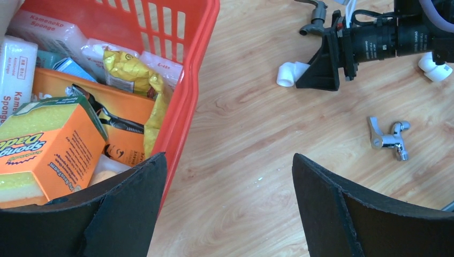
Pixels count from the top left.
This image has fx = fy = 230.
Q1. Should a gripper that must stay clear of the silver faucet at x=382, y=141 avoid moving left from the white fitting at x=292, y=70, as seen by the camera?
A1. no

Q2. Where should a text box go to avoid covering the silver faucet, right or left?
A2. left

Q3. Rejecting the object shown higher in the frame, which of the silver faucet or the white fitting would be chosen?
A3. the silver faucet

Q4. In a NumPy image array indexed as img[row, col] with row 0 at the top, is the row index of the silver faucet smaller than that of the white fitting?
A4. no

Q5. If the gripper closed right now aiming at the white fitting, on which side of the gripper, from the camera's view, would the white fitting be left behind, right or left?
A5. right

